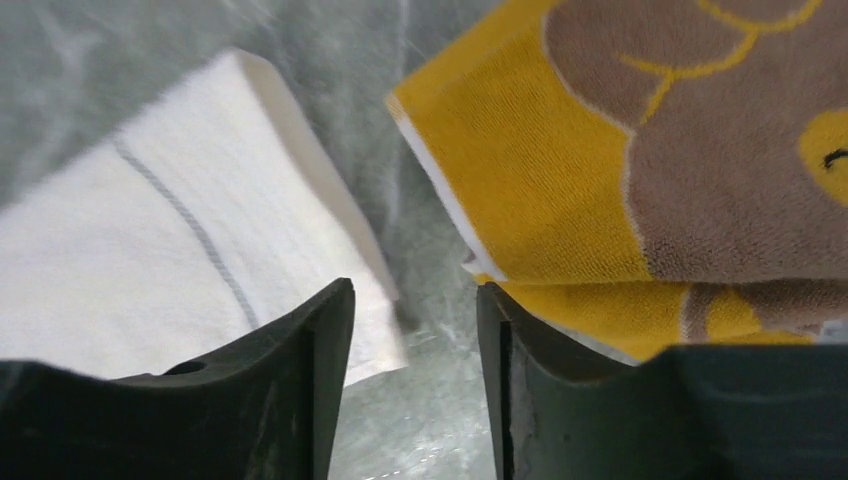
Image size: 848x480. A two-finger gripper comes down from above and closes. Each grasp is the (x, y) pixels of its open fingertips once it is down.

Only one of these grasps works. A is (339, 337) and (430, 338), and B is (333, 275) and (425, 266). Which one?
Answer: A

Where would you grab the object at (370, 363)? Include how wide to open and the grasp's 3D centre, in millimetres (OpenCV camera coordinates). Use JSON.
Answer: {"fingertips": [[336, 322], [428, 320]], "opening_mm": 43, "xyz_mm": [-23, 38, 200]}

